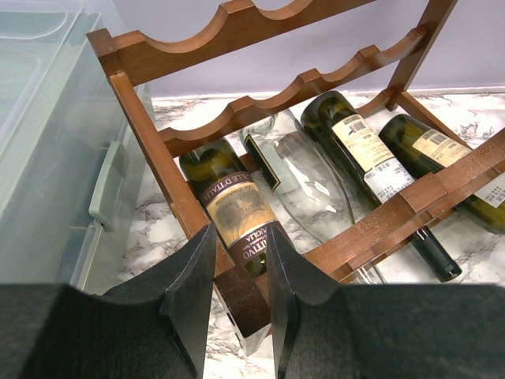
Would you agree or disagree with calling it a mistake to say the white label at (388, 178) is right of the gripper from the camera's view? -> Disagree
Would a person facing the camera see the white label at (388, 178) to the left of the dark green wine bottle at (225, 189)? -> Yes
